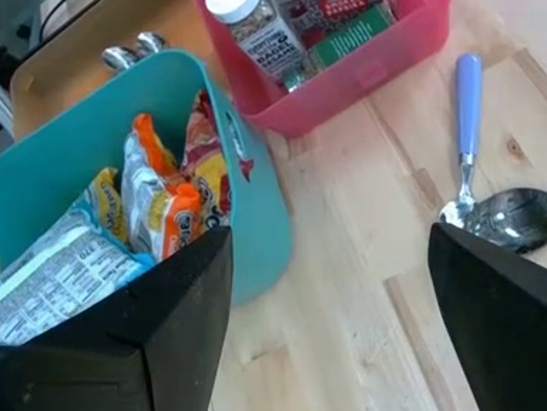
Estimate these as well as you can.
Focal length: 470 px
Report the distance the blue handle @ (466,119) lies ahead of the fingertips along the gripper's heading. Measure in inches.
about 9.7 inches
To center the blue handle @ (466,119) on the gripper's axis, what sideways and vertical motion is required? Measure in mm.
right by 117 millimeters; down by 30 millimeters
